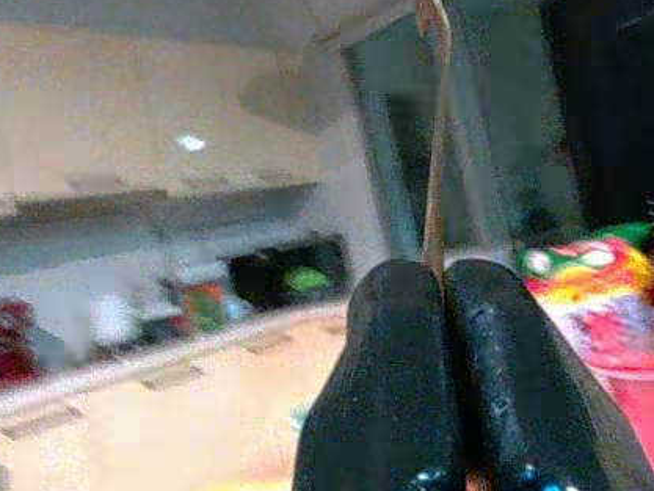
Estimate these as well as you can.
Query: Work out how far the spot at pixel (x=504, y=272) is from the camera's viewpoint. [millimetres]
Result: It's roughly 86 mm from the lens.
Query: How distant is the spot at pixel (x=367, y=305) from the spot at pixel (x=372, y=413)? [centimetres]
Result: Close to 2.2 cm.
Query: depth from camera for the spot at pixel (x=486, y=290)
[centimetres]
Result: The camera is 7.9 cm from the spot at pixel (x=486, y=290).
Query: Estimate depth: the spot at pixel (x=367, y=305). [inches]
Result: Estimated at 3.2 in.
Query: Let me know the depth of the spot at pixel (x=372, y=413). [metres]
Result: About 0.061 m from the camera.
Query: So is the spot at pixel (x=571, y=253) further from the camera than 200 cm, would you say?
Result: no
